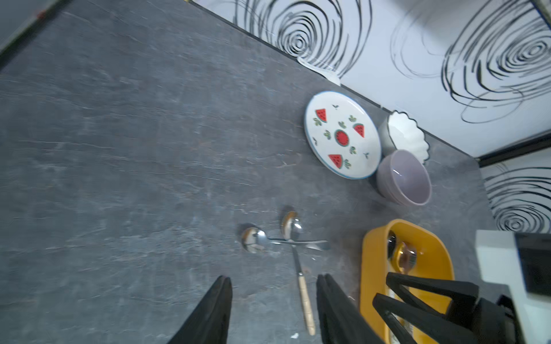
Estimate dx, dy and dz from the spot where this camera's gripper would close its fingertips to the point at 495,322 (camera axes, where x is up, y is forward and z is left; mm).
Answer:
(-64, 64, -184)

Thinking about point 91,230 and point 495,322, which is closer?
point 495,322

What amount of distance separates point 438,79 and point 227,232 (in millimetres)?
621

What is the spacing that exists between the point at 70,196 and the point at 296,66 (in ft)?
1.555

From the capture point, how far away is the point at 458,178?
0.577 m

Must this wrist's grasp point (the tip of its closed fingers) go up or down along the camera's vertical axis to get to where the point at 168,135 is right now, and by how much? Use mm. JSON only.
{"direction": "up", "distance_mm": 108}

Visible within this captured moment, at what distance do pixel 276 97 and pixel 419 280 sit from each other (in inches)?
14.56

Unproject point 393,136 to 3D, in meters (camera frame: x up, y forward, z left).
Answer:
(0.092, 0.509, -0.318)

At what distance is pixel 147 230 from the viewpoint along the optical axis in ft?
0.842

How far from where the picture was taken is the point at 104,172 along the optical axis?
0.853 ft

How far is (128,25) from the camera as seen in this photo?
1.130 feet

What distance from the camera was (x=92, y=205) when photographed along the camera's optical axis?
0.244m

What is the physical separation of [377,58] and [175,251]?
0.583 metres

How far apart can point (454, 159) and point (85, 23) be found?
37.14 inches

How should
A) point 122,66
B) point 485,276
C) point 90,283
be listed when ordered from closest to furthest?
1. point 485,276
2. point 90,283
3. point 122,66

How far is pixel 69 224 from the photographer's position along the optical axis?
0.231m

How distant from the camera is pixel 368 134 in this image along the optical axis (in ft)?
1.540

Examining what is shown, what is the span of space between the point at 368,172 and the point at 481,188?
48.8 cm

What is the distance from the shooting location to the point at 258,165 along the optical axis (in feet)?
1.139

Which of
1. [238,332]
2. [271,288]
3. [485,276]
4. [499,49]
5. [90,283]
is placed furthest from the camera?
[499,49]

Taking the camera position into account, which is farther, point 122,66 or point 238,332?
point 122,66

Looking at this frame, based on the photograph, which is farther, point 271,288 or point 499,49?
point 499,49

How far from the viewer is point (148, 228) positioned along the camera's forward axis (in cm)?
25.8

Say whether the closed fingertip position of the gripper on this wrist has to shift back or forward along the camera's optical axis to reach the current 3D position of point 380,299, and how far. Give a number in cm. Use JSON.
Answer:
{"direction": "forward", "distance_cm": 11.0}

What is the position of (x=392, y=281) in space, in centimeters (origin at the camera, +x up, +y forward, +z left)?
(-12.2, 23.3, -14.4)

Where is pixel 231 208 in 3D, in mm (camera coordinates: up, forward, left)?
(-51, 305, 66)

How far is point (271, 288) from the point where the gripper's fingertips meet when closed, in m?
0.223
